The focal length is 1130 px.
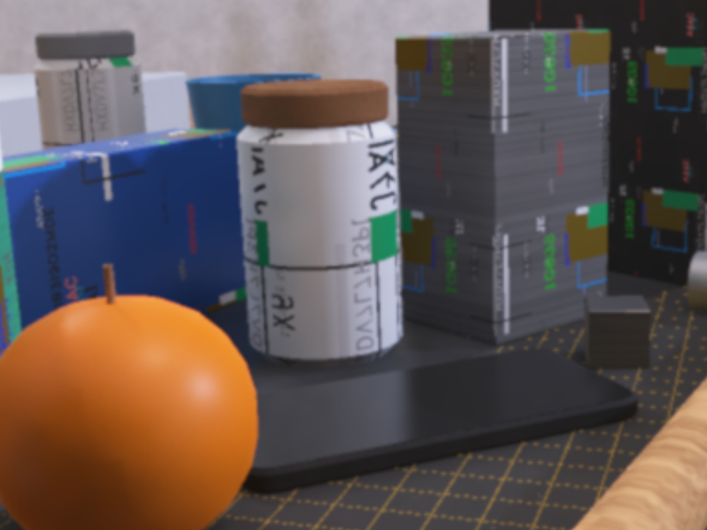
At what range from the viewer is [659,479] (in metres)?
0.28

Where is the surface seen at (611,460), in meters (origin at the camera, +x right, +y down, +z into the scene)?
(0.081, 0.062, 0.354)

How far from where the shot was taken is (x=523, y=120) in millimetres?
464

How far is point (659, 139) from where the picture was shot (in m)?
0.56

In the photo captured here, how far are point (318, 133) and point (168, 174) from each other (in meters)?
0.11

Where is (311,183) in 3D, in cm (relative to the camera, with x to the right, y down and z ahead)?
(-1.6, -3.1, 43.4)

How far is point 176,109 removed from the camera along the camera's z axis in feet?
6.83

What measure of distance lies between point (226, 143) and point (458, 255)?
0.440 feet

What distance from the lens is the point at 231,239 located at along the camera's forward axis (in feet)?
1.82

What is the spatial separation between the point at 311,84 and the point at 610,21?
191 millimetres

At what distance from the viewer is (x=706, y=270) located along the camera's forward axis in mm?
503

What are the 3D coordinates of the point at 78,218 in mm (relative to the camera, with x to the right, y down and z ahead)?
(-112, -19, 469)

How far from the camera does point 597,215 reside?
1.650ft

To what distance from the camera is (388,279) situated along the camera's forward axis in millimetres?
457

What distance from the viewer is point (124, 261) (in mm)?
494
